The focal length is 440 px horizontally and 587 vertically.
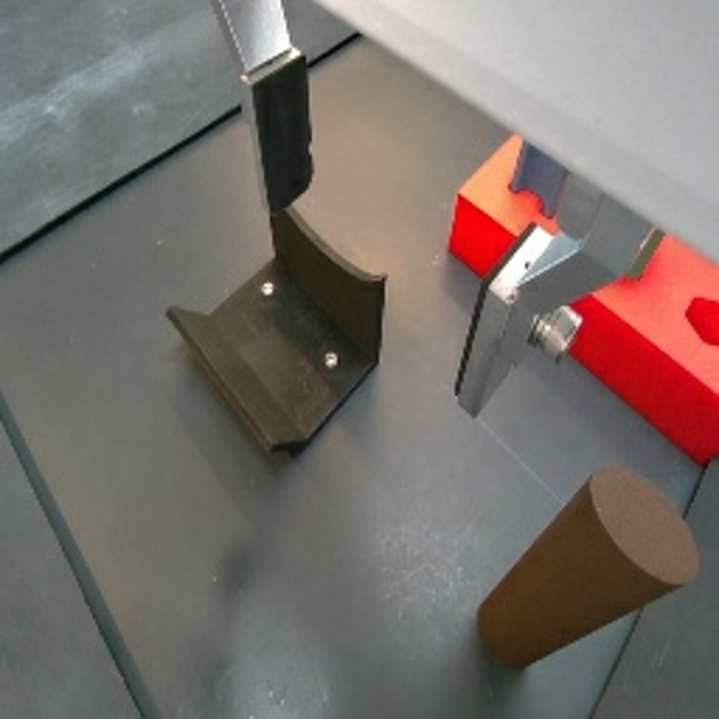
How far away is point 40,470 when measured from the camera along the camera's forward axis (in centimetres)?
30.3

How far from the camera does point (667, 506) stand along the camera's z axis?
0.140 metres

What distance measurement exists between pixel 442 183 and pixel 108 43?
0.344 metres

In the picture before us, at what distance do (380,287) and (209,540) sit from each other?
0.546 ft

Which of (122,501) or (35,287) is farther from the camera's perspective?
(35,287)

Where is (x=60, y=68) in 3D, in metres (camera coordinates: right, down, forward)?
(-0.273, -0.205, 0.407)

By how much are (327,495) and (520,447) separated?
0.462 ft

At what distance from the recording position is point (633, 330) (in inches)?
11.86

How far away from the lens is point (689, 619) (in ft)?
0.790

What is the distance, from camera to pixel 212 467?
305mm

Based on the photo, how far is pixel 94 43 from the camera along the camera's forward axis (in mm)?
419

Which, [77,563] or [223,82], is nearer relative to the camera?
[77,563]

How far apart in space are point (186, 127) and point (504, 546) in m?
0.424

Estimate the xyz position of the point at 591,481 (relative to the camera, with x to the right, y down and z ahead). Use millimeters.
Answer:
(80, 30, 144)

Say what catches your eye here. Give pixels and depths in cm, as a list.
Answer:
- dark fixture (282, 352): 33.9 cm

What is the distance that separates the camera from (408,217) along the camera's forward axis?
416 millimetres

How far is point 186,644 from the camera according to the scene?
257 millimetres

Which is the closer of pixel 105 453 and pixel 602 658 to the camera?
pixel 602 658
